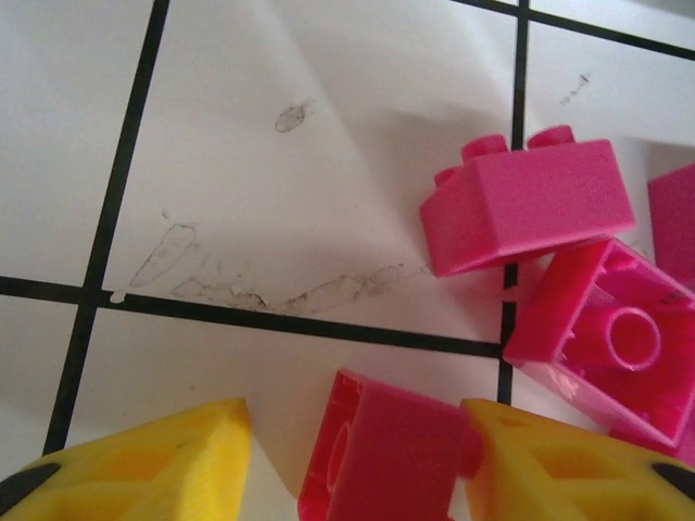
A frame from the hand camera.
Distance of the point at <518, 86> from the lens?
That's 122 millimeters.

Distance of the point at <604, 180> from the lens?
That's 85 millimeters.

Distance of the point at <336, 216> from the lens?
That's 107 millimeters.

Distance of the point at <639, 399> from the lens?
That's 89 millimeters.

